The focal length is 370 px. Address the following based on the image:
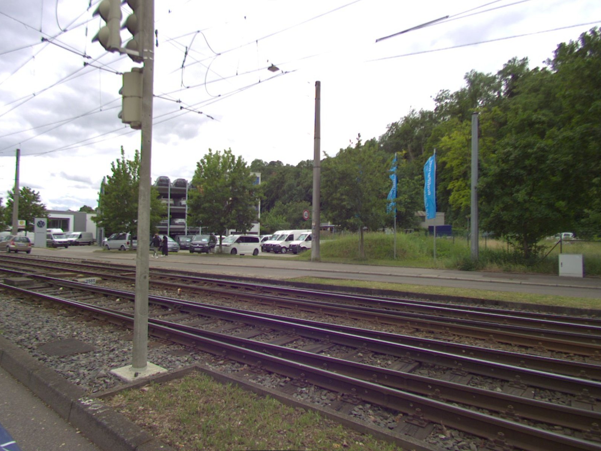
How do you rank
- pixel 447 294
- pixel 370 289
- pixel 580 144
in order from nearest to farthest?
pixel 447 294
pixel 370 289
pixel 580 144

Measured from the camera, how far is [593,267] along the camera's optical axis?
58.5 feet

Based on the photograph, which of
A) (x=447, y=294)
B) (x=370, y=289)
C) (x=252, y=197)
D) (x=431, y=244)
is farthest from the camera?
(x=252, y=197)

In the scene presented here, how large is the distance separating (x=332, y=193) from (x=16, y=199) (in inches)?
1516

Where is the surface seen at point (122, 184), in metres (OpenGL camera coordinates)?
(-16.71, 3.71, -34.12)

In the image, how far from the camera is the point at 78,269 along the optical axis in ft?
54.9

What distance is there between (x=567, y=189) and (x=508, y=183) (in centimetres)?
305

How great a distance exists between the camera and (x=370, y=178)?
70.4 ft

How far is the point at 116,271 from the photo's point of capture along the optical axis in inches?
594

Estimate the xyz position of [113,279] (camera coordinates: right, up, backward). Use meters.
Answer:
(-6.34, -1.77, -12.32)

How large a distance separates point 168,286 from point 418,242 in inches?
843

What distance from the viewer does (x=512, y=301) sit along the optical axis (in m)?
8.41

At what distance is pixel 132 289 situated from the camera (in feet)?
34.4

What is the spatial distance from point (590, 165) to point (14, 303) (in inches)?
769

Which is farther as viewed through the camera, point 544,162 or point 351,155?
point 351,155

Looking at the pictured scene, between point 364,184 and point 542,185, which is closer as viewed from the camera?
point 542,185

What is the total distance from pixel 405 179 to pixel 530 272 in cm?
2228

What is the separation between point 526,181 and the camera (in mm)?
19540

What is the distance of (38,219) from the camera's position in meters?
48.6

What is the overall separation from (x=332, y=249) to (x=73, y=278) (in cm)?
1850

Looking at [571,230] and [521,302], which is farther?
[571,230]

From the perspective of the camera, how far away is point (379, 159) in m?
22.1

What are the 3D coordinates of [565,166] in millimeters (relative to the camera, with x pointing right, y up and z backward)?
(10403, 2271, -15506)
